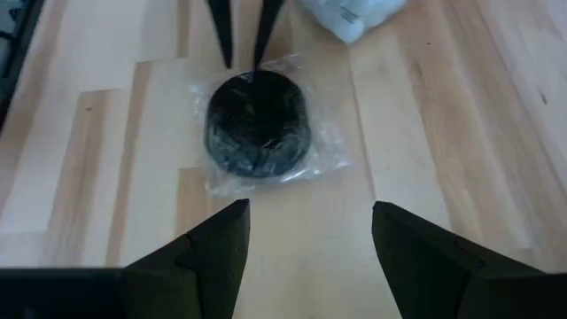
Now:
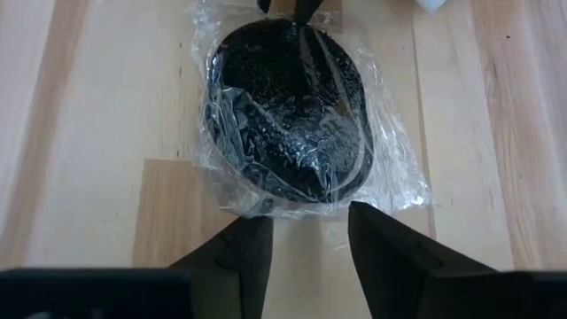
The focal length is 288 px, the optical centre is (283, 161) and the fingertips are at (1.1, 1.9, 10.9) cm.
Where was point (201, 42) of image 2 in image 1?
[198, 103]
